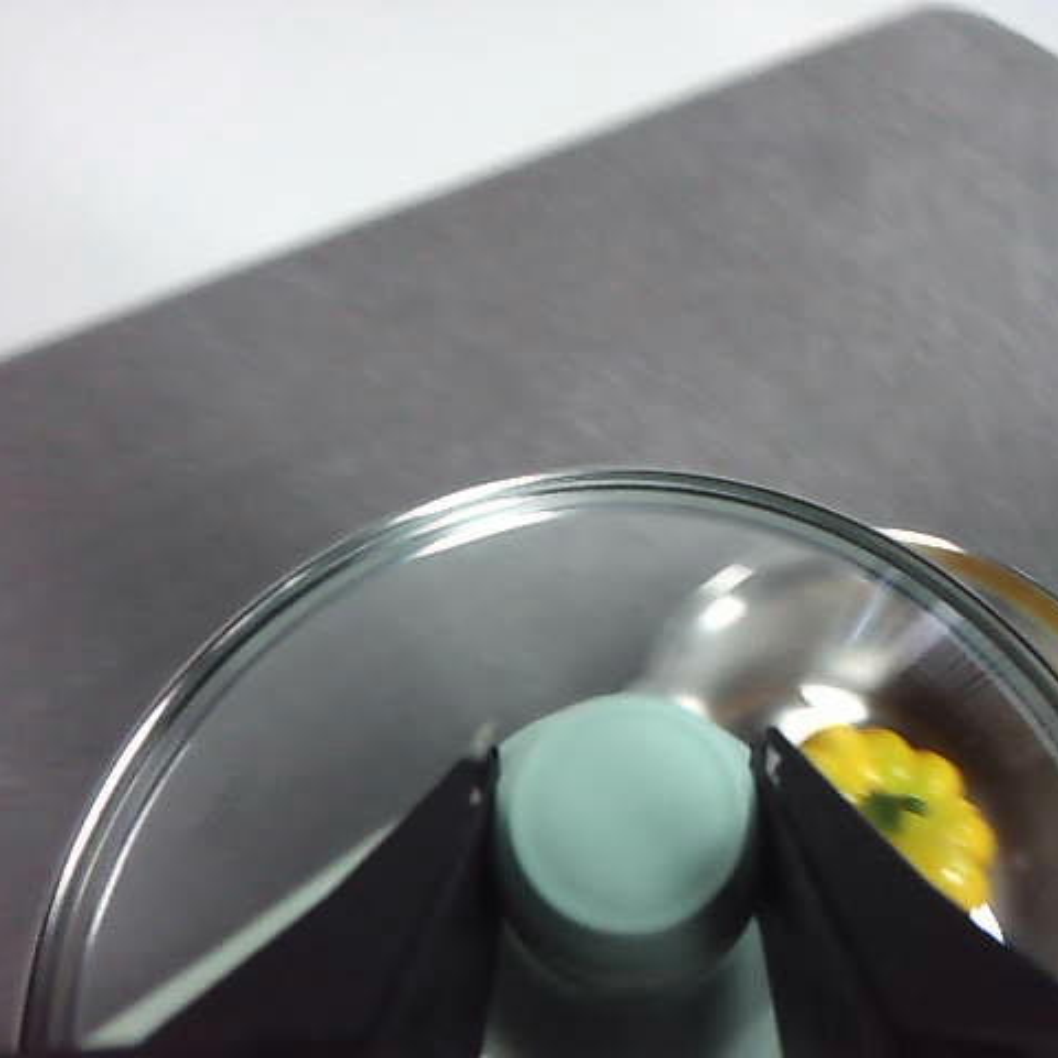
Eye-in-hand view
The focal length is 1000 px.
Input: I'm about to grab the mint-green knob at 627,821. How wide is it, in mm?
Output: 28
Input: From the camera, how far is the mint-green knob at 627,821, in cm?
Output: 10.7
